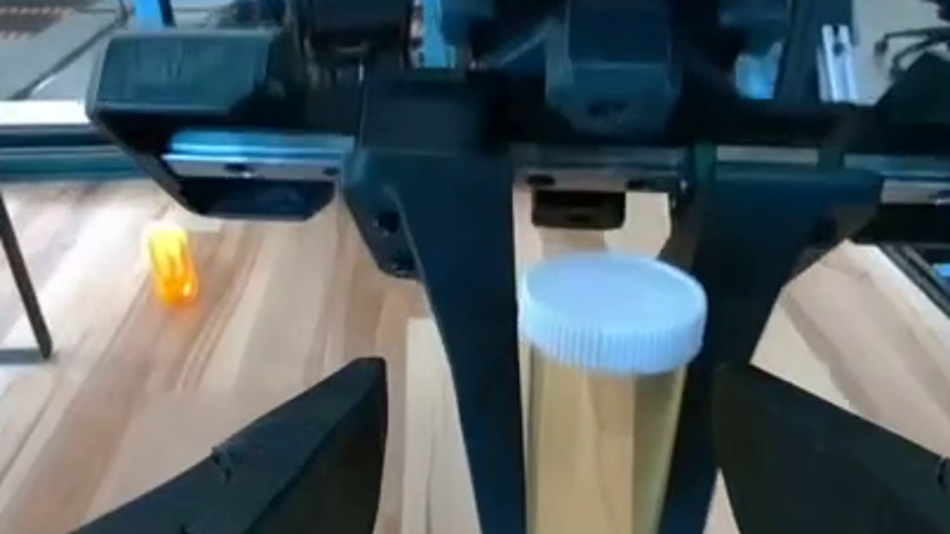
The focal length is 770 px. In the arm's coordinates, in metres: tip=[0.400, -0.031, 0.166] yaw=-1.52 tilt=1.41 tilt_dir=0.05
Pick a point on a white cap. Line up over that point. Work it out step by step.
White cap: at (614, 304)
Where the gripper would land: (566, 398)
Gap right in the image ~ 0.006 m
Gap up in the image ~ 0.006 m
Image right, in the arm's axes = (cos(yaw), sin(yaw)) = (cos(-1.52), sin(-1.52)) = (0.051, -0.999)
Image up, in the arm's axes = (-sin(yaw), cos(yaw)) = (0.999, 0.051)
Move = gap right * image right + gap up * image up = 0.006 * (0.051, -0.999) + 0.006 * (0.999, 0.051) = (0.006, -0.006) m
New position = tip + move = (0.400, -0.031) + (0.006, -0.006) = (0.406, -0.037) m
Distance to move = sqrt(0.006**2 + (-0.006)**2) = 0.008 m
Lined up before the move (within 0.02 m)? 0.008 < 0.02, so yes
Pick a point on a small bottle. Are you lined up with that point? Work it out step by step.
Small bottle: at (170, 257)
Where the gripper would land: (566, 398)
Gap right in the image ~ -0.211 m
Gap up in the image ~ 0.321 m
Image right, in the arm's axes = (cos(yaw), sin(yaw)) = (cos(-1.52), sin(-1.52)) = (0.051, -0.999)
Image up, in the arm's axes = (-sin(yaw), cos(yaw)) = (0.999, 0.051)
Move = gap right * image right + gap up * image up = -0.211 * (0.051, -0.999) + 0.321 * (0.999, 0.051) = (0.310, 0.227) m
New position = tip + move = (0.400, -0.031) + (0.310, 0.227) = (0.710, 0.196) m
Distance to move = sqrt(0.310**2 + 0.227**2) = 0.384 m
Lined up (within 0.02 m)? 0.384 >= 0.02, so no
